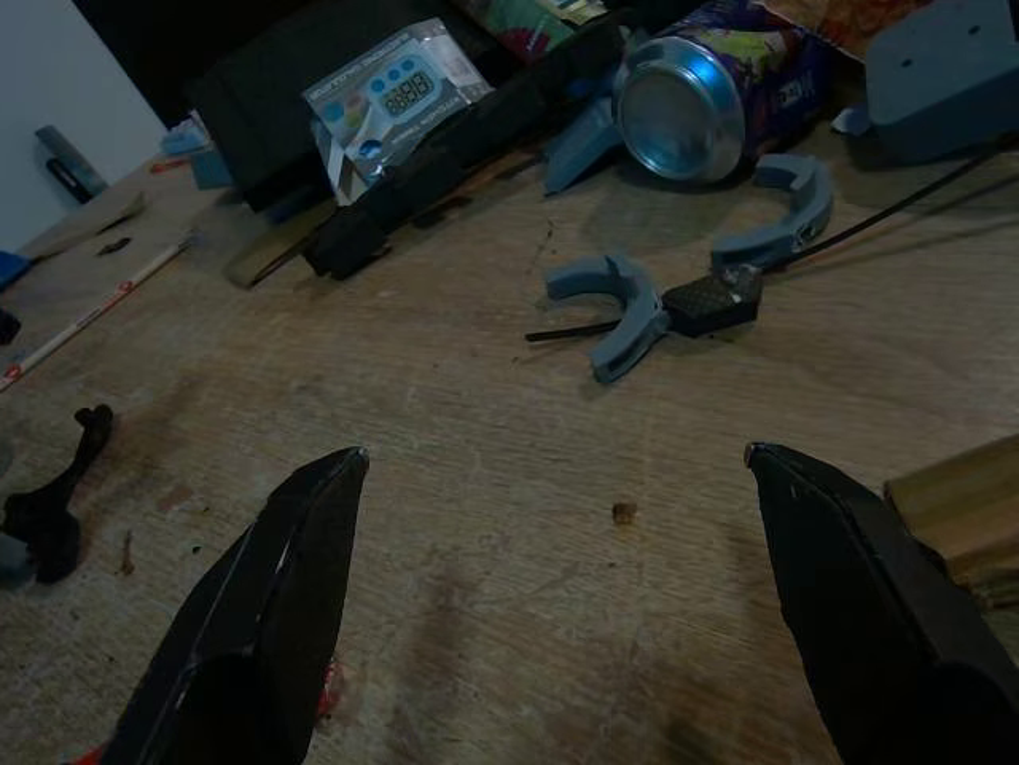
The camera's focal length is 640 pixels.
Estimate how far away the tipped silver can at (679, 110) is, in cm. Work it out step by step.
True size ≈ 5.2 cm
Edges: (679, 37), (679, 180)
Size in the image = 180 − 37 = 143 px
Depth = focal length × true size / size in the image = 640 × 5.2 / 143 = 23.3 cm
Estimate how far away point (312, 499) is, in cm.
8.5
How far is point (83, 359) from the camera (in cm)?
38.2
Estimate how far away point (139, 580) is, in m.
0.21
